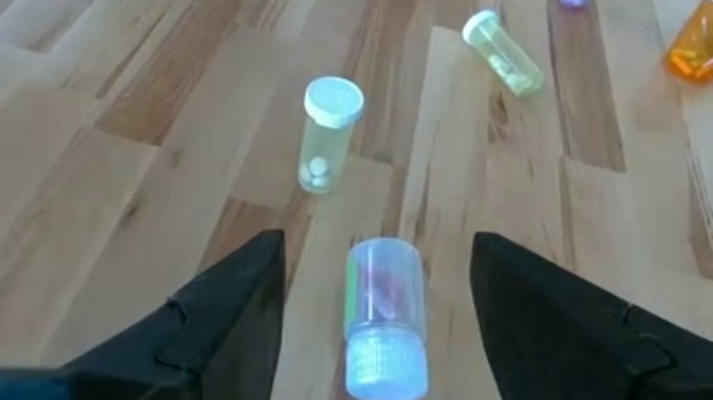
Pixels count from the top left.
Q1. In the camera image, which way should you not move to go from the yellow-green bottle @ (515, 69) toward the white cap @ (336, 97), right or left?
A1. Right.

Q2. If you number the objects in this photo along a horizontal line so that the yellow-green bottle @ (515, 69) gets a smaller number than the white cap @ (336, 97), do you start counting from the right or left?
A2. Right.

